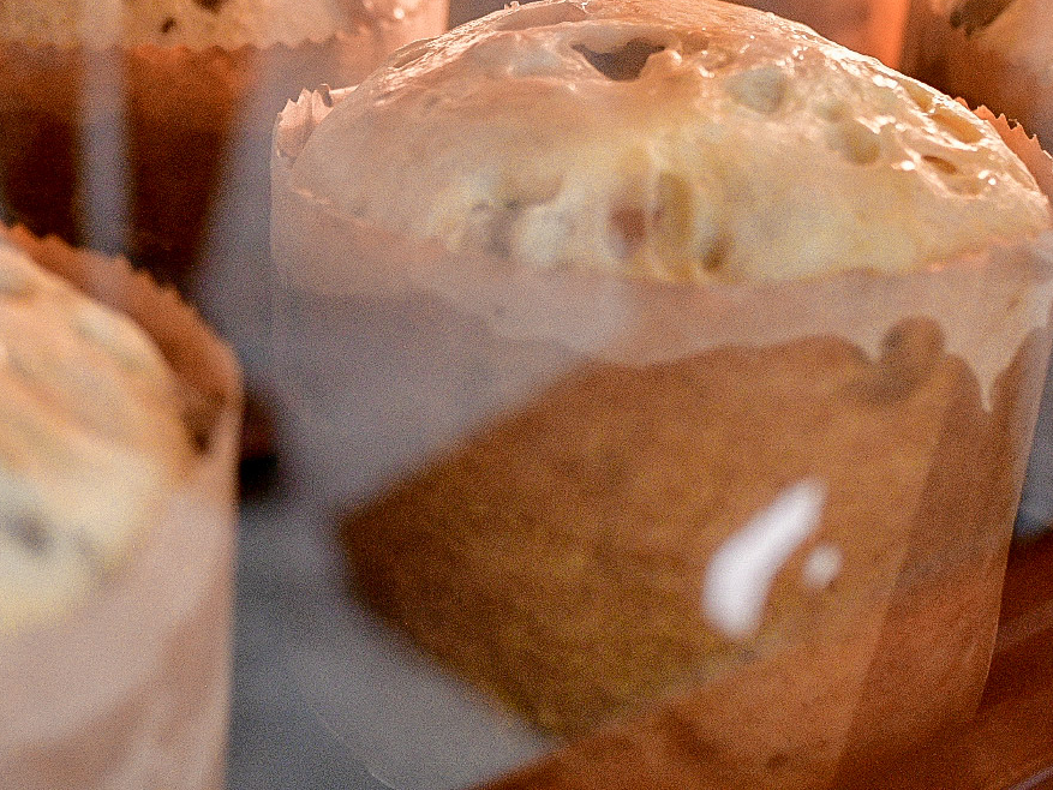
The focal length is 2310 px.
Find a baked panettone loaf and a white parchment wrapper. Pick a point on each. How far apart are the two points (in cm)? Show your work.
Baked panettone loaf: pixel (669, 147), depth: about 29.7 cm
White parchment wrapper: pixel (96, 133), depth: about 35.5 cm
Difference across the image: about 8.0 cm
Depth difference = 35.5 - 29.7 = 5.8 cm
Distance = sqrt(difference across the image^2 + depth difference^2) = sqrt(8.0^2 + 5.8^2) = 9.9 cm
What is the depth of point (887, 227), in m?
0.291
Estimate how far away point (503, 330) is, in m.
0.285
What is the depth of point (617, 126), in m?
0.298
